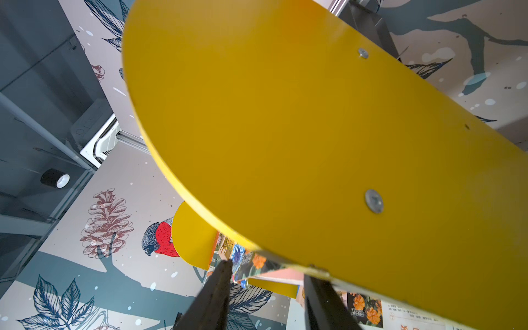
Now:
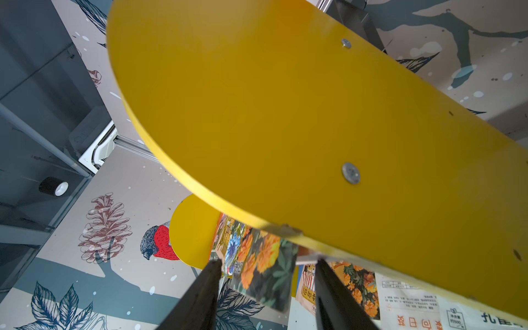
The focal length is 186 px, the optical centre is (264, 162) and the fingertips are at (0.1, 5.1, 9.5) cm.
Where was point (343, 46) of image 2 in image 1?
[360, 56]
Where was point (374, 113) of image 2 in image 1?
[392, 131]
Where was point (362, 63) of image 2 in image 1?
[378, 75]
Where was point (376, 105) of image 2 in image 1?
[393, 122]
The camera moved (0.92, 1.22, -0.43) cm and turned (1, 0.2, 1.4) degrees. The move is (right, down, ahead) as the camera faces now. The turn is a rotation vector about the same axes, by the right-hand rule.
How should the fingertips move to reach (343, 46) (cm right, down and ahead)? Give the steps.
In image 1: (360, 56)
Lens distortion: small
Corrected for the turn = (360, 56) rotated by (-1, -0.2, -1.4) degrees = (356, 58)
Shift in x = 356 - 343 = 13 px
Pixels from centre = 356 - 264 = 92 px
Depth = (focal length * move right - pixels from centre * move ahead) / shift = (186 * 0.92 - 92 * (-0.43)) / 13 = (171.12 - (-39.56)) / 13 = 210.68 / 13 = 16.2 cm
Right of the camera ≈ 6.9 cm
Down from the camera ≈ -9.5 cm
Offset = (right, down, depth) - fingertips = (6.9, -9.5, 16.2) - (0.1, 5.1, 9.5) = (6.8, -14.6, 6.7) cm
Is that point where the fingertips would close? no
